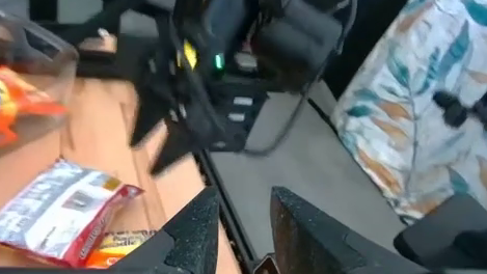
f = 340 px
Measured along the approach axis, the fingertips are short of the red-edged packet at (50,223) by 7.1 inches.
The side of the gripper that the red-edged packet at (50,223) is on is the left.
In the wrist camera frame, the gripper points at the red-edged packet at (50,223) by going down.
